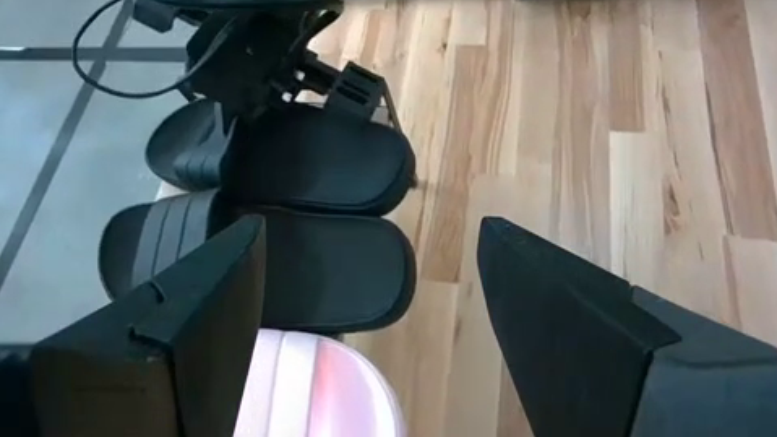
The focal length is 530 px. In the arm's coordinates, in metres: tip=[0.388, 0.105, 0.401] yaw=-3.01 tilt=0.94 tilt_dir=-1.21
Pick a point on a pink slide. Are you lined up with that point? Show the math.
Pink slide: pixel (318, 392)
Where the gripper would land, going straight down: (494, 419)
Error right in the image ≈ -0.092 m
Error up in the image ≈ 0.002 m
Image right, in the arm's axes = (cos(yaw), sin(yaw)) = (cos(-3.01), sin(-3.01)) = (-0.991, -0.131)
Image up, in the arm's axes = (-sin(yaw), cos(yaw)) = (0.131, -0.991)
Move = error right * image right + error up * image up = -0.092 * (-0.991, -0.131) + 0.002 * (0.131, -0.991) = (0.091, 0.010) m
Target = tip + move = (0.388, 0.105) + (0.091, 0.010) = (0.479, 0.115) m
Distance to move = sqrt(0.091^2 + 0.010^2) = 0.092 m
Lined up (within 0.02 m)? 0.092 >= 0.02, so no
